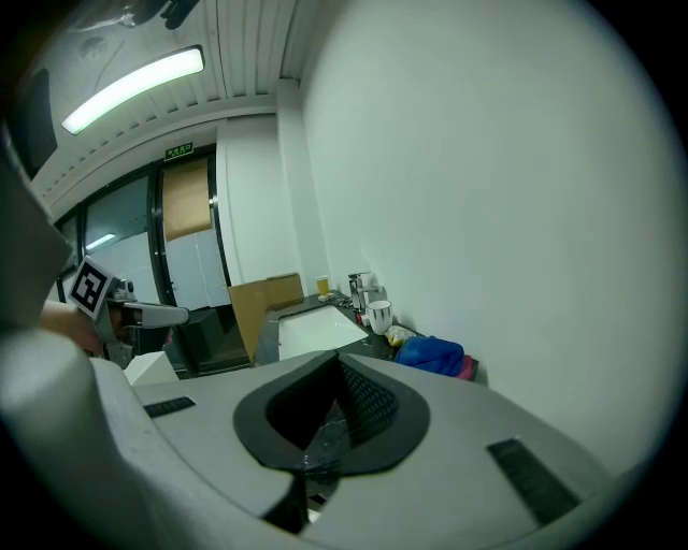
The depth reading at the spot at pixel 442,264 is 36.2 centimetres.
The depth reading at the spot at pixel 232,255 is 124.5 centimetres.
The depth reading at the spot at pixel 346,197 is 73.4 centimetres.
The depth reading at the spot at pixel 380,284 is 63.8 centimetres.
